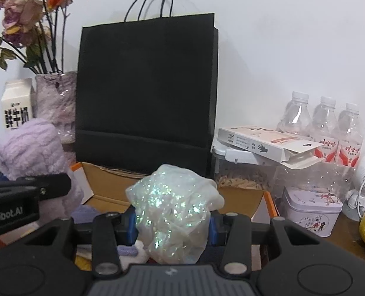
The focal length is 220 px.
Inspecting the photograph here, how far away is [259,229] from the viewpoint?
0.089 metres

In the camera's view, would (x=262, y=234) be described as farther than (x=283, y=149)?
No

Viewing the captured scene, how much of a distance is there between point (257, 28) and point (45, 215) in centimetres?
44.3

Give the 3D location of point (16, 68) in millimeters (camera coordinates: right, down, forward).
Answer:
(-529, -263, 520)

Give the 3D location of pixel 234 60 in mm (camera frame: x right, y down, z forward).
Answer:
(103, -171, 395)

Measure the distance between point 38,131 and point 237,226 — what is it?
15.5 cm

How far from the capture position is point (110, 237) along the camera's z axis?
7.4 cm

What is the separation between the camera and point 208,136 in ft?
1.063

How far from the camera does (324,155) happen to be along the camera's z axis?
0.348 meters

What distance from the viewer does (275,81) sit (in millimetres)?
387

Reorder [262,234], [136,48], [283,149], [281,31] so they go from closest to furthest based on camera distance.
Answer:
[262,234], [283,149], [136,48], [281,31]

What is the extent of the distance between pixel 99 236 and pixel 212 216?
0.056 metres

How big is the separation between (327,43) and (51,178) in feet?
1.628

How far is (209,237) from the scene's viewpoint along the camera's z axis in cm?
10.0

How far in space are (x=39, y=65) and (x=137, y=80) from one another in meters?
0.241

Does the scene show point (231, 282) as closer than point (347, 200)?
Yes

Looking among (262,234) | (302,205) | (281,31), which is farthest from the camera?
(281,31)

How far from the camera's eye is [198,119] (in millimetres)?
320

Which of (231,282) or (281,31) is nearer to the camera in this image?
(231,282)

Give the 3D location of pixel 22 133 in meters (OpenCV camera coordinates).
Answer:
(-0.122, -0.012, 0.135)

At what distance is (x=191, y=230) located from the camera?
0.102m

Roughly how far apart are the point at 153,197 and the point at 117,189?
28.4 cm

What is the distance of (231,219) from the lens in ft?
0.319
